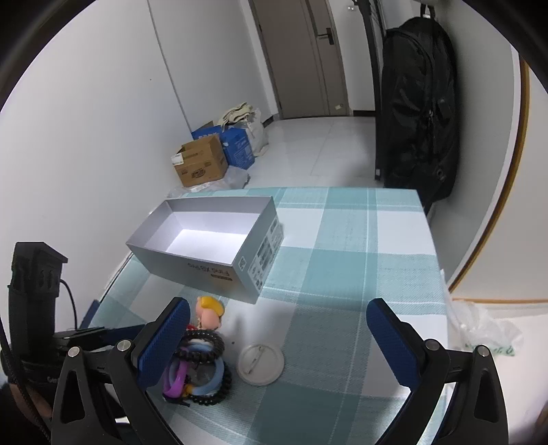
Comparing the surface at 210,293 with the black backpack at 418,113, the object at greater depth is the black backpack at 418,113.
The surface at 240,230 has a depth from the camera of 27.3 centimeters.
When the surface at 165,339 and the surface at 141,87 are compared by camera distance, the farther is the surface at 141,87.
Subtracting the depth of the surface at 395,402 from that of the surface at 187,180 gives 99.2 centimeters.
The surface at 385,104 sits 38.3 centimeters from the camera.
The Euclidean distance from the surface at 210,293 to the black backpack at 418,113 measures 43.4 centimeters.
